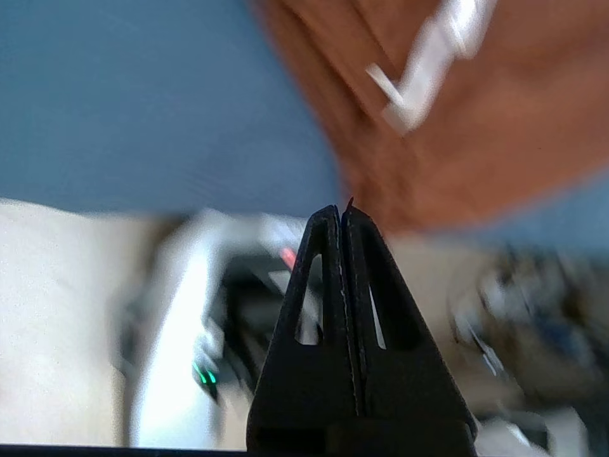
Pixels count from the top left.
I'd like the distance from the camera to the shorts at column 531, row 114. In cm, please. about 37.1 centimeters
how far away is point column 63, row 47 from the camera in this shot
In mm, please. about 233 millimeters
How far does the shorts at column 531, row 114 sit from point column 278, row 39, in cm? about 24.2 centimeters
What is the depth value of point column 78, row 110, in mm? about 252 millimeters
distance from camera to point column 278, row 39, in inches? about 10.8 inches
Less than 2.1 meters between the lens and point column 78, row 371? yes
